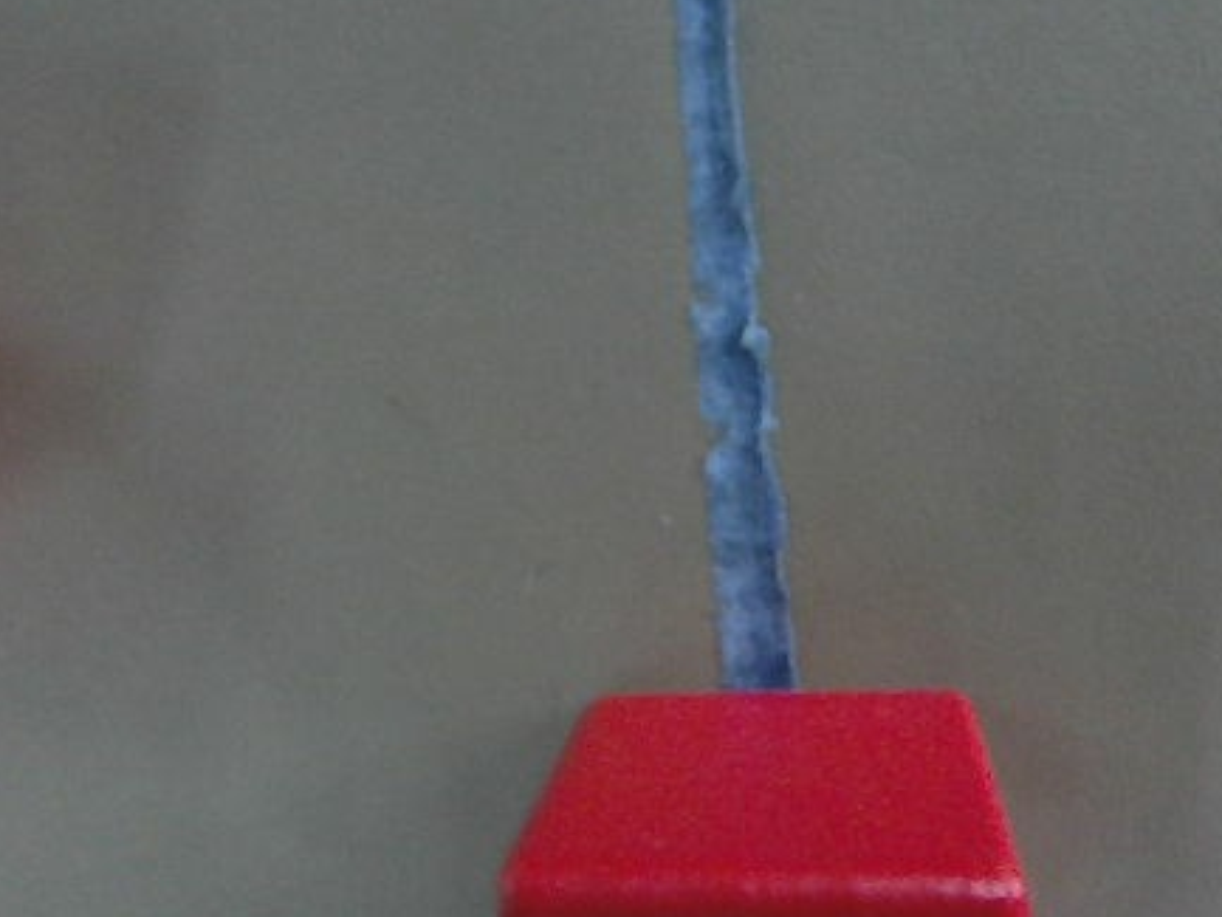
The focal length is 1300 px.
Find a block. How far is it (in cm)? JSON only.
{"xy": [715, 830], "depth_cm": 13.0}
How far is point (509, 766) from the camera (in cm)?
17.7
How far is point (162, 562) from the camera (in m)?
0.18
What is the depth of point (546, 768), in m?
0.18
